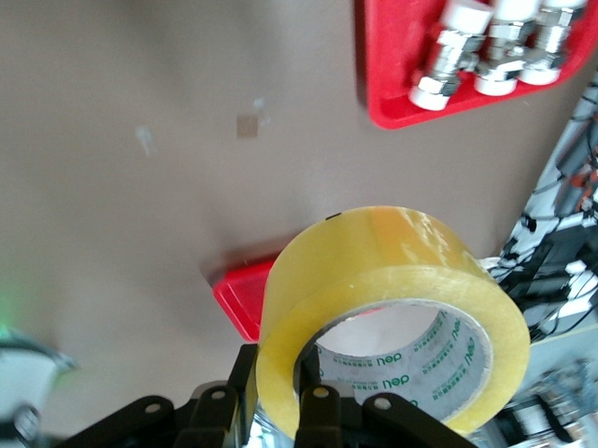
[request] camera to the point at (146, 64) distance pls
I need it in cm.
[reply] Maybe 34.0 centimeters.
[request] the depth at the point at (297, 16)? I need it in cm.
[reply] I'd estimate 33.8 centimeters.
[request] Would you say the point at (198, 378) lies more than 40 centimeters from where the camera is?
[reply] Yes.
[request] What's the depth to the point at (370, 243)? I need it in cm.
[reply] It's 13.5 centimeters away.
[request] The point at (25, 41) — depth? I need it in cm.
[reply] The depth is 30.6 centimeters.
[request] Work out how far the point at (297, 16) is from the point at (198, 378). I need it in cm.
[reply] Looks like 90.3 centimeters.
